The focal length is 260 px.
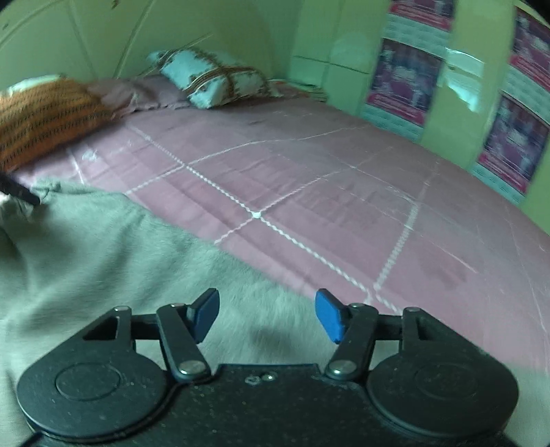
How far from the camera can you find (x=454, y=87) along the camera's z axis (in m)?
1.056

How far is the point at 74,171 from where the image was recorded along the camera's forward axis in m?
0.357

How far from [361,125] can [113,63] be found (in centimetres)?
105.8

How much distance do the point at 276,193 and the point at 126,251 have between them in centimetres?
22.6

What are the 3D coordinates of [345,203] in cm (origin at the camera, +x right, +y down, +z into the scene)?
(11.6, -5.0, 38.5)

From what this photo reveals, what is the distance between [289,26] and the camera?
137.1 centimetres

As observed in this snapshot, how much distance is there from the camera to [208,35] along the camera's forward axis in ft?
3.249

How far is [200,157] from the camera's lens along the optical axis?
0.435 m

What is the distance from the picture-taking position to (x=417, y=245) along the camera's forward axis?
332 mm

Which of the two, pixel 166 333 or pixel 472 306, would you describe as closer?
pixel 166 333

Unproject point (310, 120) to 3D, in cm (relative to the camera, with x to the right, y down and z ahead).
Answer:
(13.1, -37.3, 76.7)

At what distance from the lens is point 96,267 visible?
20.1cm

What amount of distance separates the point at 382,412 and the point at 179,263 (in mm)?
221

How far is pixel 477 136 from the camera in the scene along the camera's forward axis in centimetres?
110.5

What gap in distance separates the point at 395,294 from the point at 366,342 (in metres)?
0.222

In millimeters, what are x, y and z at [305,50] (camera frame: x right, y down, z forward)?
(258, -1364, 1510)

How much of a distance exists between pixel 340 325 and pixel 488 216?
0.689 m

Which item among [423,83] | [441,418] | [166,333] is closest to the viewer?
[441,418]

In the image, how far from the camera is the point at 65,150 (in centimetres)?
40.3

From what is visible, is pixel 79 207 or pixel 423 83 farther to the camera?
pixel 423 83

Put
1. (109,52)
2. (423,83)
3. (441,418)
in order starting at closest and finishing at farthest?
(441,418)
(109,52)
(423,83)

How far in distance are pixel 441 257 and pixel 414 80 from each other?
1491 millimetres

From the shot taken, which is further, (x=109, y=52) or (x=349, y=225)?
(x=109, y=52)
